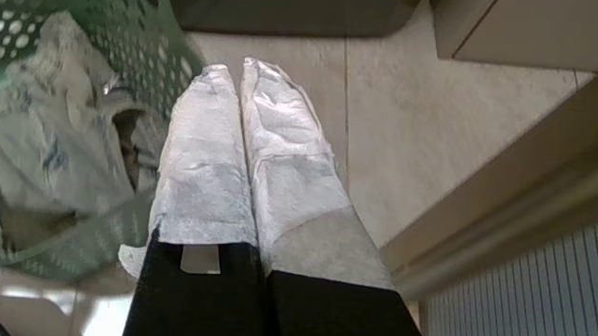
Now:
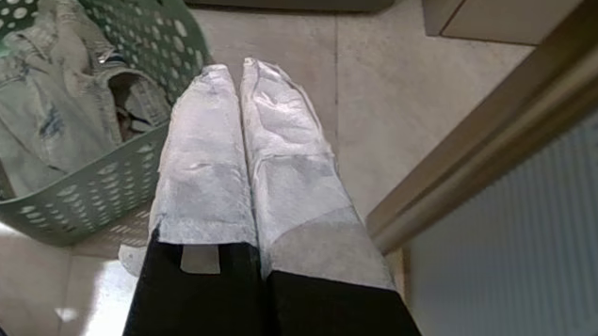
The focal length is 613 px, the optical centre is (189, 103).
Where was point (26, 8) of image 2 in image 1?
[29, 36]
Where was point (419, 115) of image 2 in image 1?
[432, 141]
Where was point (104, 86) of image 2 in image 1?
[108, 122]
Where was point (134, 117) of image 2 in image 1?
[139, 150]
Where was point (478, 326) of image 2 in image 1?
out of view
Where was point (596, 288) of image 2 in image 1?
out of view
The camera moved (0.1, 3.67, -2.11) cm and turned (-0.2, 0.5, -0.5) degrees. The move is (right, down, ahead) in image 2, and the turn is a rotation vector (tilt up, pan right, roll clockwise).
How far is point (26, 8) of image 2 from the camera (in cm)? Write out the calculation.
In image 1: (29, 36)
Lens distortion: small
With the camera's turn undone = (29, 36) rotated by (0.2, -0.5, 0.5) degrees = (24, 32)
Disparity in y = 32 − 8 = 24 px
Pixels from centre = 32 − 103 = -71 px
Depth = (focal length × move down − pixels from centre × move ahead) ÷ disparity = (613 × 3.67 − (-71) × (-2.11)) ÷ 24 = (2249.71 − 149.81) ÷ 24 = 2099.9 ÷ 24 = 87.5 cm
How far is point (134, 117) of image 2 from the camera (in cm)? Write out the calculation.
In image 1: (139, 150)
Lens distortion: small
With the camera's turn undone = (139, 150) rotated by (0.2, -0.5, 0.5) degrees = (133, 147)
Disparity in y = 147 − 117 = 30 px
Pixels from centre = 147 − 103 = 44 px
Depth = (focal length × move down − pixels from centre × move ahead) ÷ disparity = (613 × 3.67 − 44 × (-2.11)) ÷ 30 = (2249.71 − (-92.84)) ÷ 30 = 2342.55 ÷ 30 = 78.1 cm
